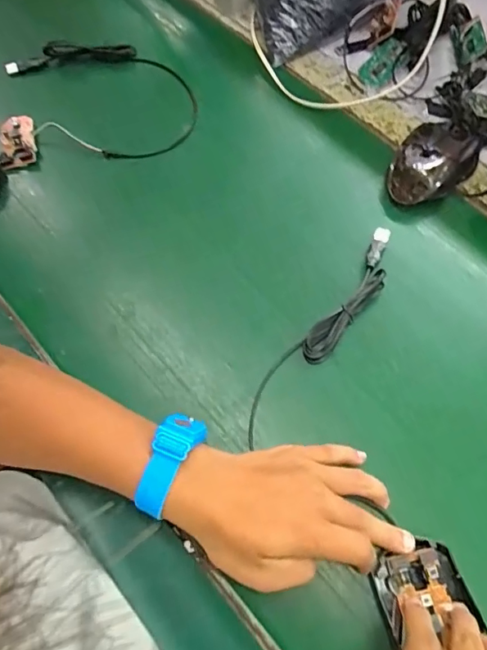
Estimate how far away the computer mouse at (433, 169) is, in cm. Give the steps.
Edges: (389, 166), (477, 165)
Physical size ≈ 8.9 cm
Size in pixels = √((477 − 389)² + (166 − 165)²) = 88 px
Focal length ≈ 490 px
Depth = focal length × physical size / size in pixels = 490 × 8.9 / 88 = 49.6 cm
